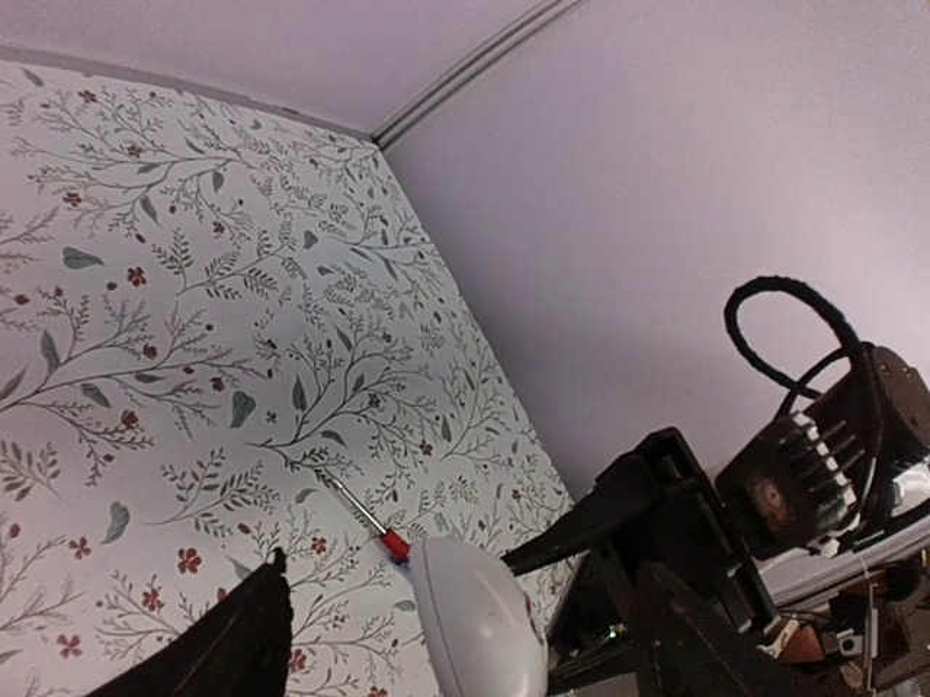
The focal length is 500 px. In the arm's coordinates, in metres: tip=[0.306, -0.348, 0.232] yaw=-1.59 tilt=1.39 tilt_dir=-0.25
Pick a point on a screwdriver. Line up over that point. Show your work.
Screwdriver: at (395, 545)
Going straight down, the gripper lands at: (125, 636)
Offset right in the image ≈ 0.179 m
Offset up in the image ≈ 0.131 m
Image right, in the arm's axes = (cos(yaw), sin(yaw)) = (cos(-1.59), sin(-1.59)) = (-0.019, -1.000)
Image up, in the arm's axes = (-sin(yaw), cos(yaw)) = (1.000, -0.019)
Move = offset right × image right + offset up × image up = 0.179 × (-0.019, -1.000) + 0.131 × (1.000, -0.019) = (0.128, -0.181) m
Goal = tip + move = (0.306, -0.348) + (0.128, -0.181) = (0.434, -0.529) m
Length of the move = √(0.128² + (-0.181)²) = 0.222 m
Lined up to begin with (within 0.02 m)? 0.222 ≥ 0.02, so no
